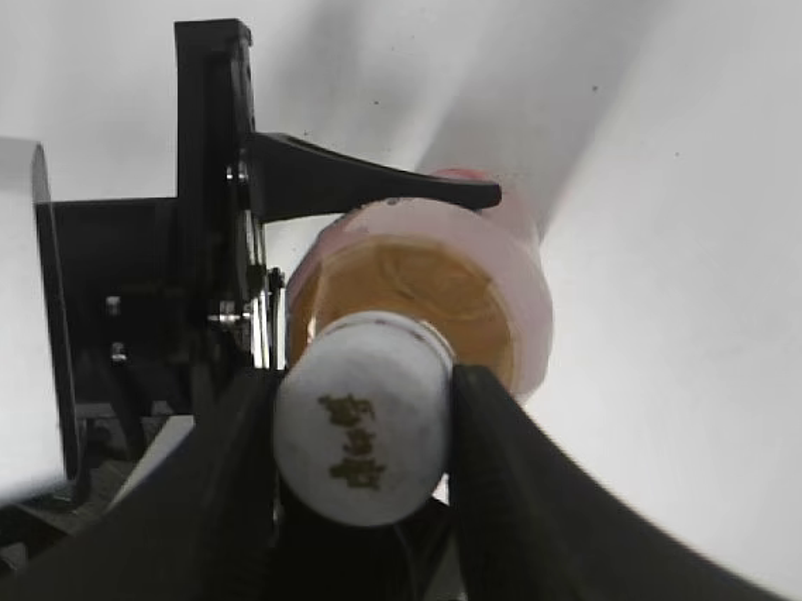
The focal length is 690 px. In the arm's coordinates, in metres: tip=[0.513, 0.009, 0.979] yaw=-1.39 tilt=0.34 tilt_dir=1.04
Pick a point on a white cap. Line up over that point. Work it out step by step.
White cap: at (361, 419)
Spot straight below the gripper: (365, 418)
Offset right in the image ≈ 0.002 m
Offset up in the image ≈ 0.007 m
Image right, in the arm's axes = (cos(yaw), sin(yaw)) = (cos(-1.39), sin(-1.39)) = (0.180, -0.984)
Image up, in the arm's axes = (-sin(yaw), cos(yaw)) = (0.984, 0.180)
Move = offset right * image right + offset up * image up = 0.002 * (0.180, -0.984) + 0.007 * (0.984, 0.180) = (0.007, -0.001) m
Target = tip + move = (0.513, 0.009) + (0.007, -0.001) = (0.520, 0.008) m
Distance to move = sqrt(0.007^2 + (-0.001)^2) = 0.007 m
Lined up to begin with (within 0.02 m)? 0.007 < 0.02, so yes
